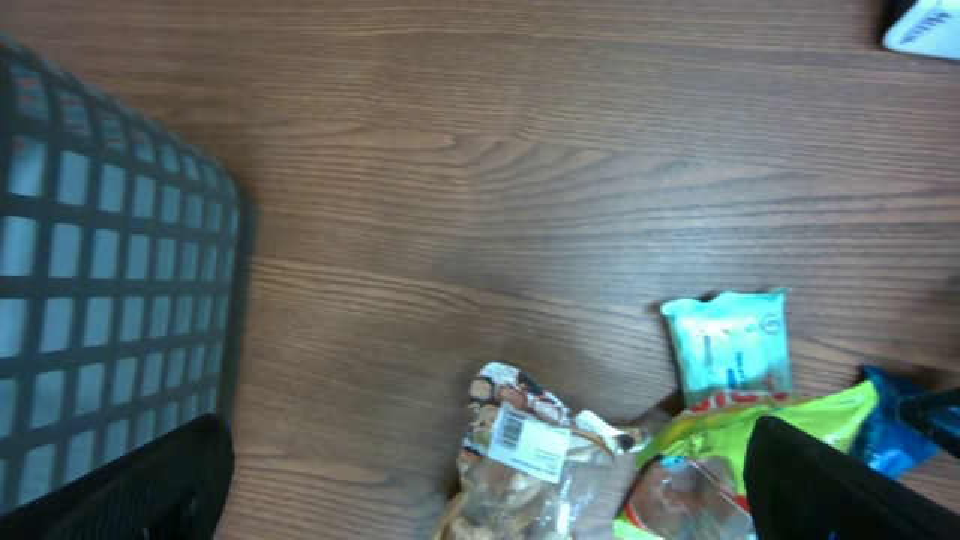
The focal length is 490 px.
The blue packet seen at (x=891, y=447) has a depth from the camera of 310 mm.
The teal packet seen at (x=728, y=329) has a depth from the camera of 331 mm.
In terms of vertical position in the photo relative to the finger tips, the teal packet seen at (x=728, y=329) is further up.
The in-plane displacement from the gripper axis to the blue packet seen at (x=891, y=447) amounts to 264 mm right and 166 mm down.
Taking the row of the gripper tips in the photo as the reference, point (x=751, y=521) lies below it.
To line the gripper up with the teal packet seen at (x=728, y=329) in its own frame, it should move 168 mm right and 109 mm down.
